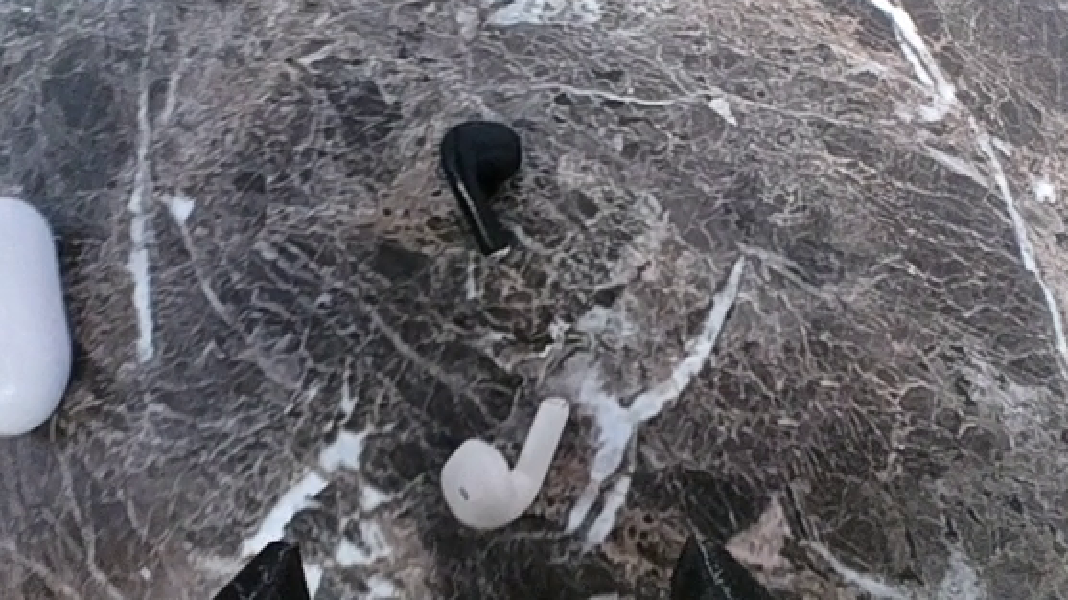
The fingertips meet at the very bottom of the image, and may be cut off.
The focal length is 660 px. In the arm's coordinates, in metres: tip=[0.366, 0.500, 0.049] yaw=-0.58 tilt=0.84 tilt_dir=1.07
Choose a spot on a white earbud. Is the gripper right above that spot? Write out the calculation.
White earbud: pixel (487, 493)
Where the gripper would land: (505, 560)
Gap right in the picture: about -0.002 m
Gap up in the picture: about 0.014 m
Picture right, in the arm's axes = (cos(yaw), sin(yaw)) = (cos(-0.58), sin(-0.58)) = (0.836, -0.548)
Picture up, in the arm's axes = (-sin(yaw), cos(yaw)) = (0.548, 0.836)
Move = gap right * picture right + gap up * picture up = -0.002 * (0.836, -0.548) + 0.014 * (0.548, 0.836) = (0.006, 0.013) m
Target = tip + move = (0.366, 0.500) + (0.006, 0.013) = (0.372, 0.513) m
Length of the move = sqrt(0.006^2 + 0.013^2) = 0.014 m
Lined up (within 0.02 m)? 0.014 < 0.02, so yes
